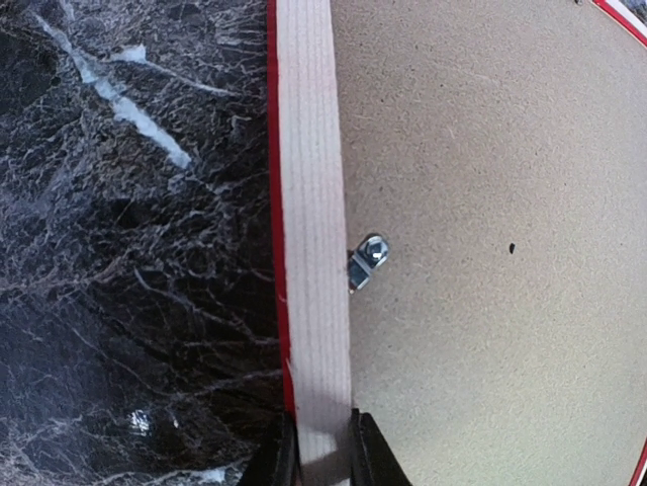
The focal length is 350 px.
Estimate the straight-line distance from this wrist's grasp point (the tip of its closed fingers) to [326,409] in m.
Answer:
0.02

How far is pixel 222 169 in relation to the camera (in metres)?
0.10

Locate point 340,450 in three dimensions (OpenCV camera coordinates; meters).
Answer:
(0.007, 0.054, 0.080)

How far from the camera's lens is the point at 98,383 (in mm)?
87

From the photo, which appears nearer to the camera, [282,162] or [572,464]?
[282,162]

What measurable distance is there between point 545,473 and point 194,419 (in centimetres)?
17.4

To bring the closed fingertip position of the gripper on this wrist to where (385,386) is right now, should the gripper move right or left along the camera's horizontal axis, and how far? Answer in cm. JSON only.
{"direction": "right", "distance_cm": 2.0}

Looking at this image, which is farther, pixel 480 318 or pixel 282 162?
pixel 480 318

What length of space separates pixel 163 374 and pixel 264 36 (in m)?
0.11

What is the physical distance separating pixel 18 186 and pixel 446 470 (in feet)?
0.60

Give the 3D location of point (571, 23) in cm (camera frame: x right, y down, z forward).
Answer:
(13.0, -11.1, 11.6)

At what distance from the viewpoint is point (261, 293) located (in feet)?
0.33

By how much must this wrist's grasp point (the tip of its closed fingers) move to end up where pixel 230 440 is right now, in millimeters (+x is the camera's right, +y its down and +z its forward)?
(-30, 10, 6)

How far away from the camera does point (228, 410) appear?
98 mm

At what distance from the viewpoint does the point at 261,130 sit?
0.10m

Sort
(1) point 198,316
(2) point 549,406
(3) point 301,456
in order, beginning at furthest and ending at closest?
(2) point 549,406 > (1) point 198,316 > (3) point 301,456

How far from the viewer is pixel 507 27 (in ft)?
0.35

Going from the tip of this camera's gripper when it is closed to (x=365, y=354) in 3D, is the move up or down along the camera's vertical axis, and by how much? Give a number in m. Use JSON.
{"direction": "up", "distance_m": 0.021}

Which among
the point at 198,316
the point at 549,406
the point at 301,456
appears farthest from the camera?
the point at 549,406

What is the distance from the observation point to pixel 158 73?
89 mm

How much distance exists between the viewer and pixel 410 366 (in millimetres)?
103

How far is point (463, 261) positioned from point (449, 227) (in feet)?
0.04

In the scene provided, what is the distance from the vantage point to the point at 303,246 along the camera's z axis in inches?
3.04

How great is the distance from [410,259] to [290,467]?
67mm

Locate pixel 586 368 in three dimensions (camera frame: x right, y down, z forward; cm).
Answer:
(13.2, 6.0, 12.4)

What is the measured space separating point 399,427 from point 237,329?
0.06 m

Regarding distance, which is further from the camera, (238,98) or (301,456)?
(238,98)
